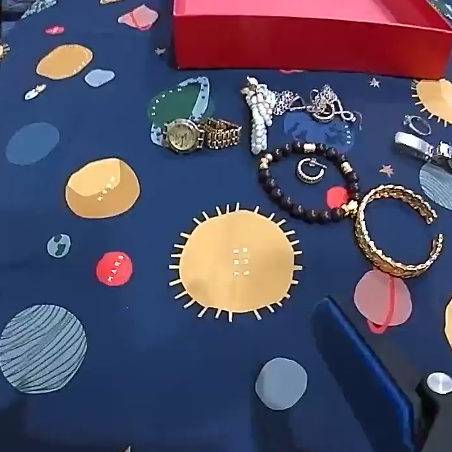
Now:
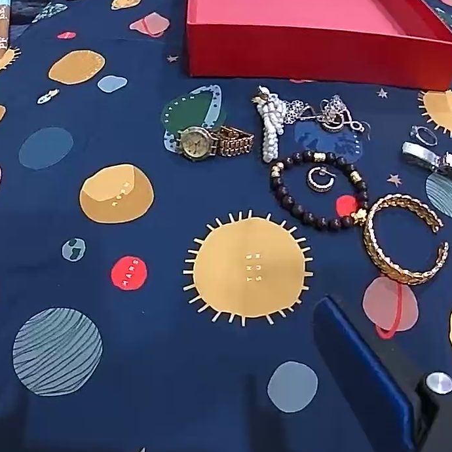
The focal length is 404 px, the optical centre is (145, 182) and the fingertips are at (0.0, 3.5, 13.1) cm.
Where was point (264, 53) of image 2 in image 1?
[253, 43]
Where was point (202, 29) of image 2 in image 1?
[190, 20]
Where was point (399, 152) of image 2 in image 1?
[391, 142]
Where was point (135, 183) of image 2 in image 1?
[122, 177]
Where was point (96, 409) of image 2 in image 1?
[82, 406]
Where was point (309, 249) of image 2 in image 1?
[298, 242]
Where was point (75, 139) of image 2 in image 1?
[61, 134]
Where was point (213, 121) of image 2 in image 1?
[200, 113]
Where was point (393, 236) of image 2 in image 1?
[386, 228]
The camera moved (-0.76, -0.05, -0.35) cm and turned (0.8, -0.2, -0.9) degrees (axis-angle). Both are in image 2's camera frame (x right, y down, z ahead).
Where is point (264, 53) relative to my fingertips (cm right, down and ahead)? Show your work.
Match in image 1: (253, 43)
Lens distortion: too large to triangulate
Depth ≈ 29.3 cm
Right of the camera ≈ 9.2 cm
Down from the camera ≈ -10.0 cm
From the fingertips = (right, down, depth) - fingertips = (9.2, -10.0, 29.3) - (0.0, 3.5, 13.1) = (9.2, -13.5, 16.2) cm
Is that point where the fingertips would close? no
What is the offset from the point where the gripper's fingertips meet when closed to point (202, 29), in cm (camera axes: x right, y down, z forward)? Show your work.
Match in image 1: (190, 20)
Lens distortion: too large to triangulate
Depth ≈ 28.6 cm
Right of the camera ≈ 4.3 cm
Down from the camera ≈ -11.5 cm
From the fingertips = (right, down, depth) - fingertips = (4.3, -11.5, 28.6) - (0.0, 3.5, 13.1) = (4.3, -15.0, 15.5) cm
Is that point where the fingertips would close? no
